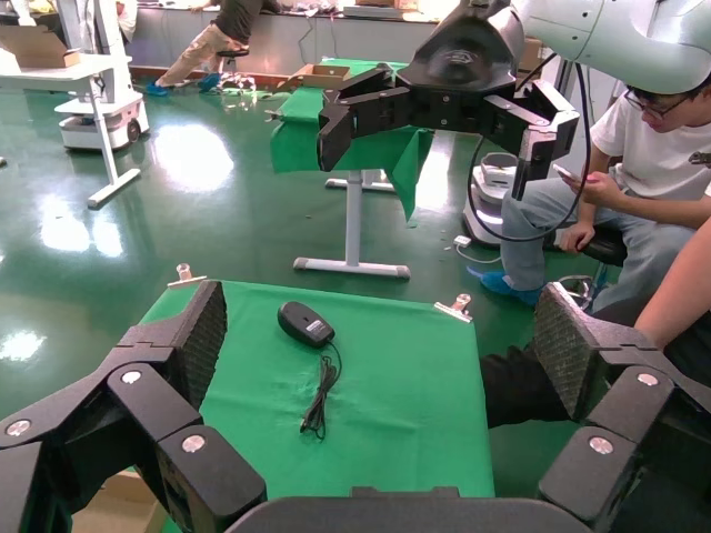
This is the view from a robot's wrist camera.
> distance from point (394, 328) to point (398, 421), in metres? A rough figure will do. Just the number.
0.21
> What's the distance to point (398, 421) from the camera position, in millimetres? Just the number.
718
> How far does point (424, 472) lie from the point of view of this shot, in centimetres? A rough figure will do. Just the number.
65
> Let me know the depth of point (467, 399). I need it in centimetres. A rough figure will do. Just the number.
76
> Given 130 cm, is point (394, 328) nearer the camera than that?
yes
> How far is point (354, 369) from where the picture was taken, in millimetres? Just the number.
803
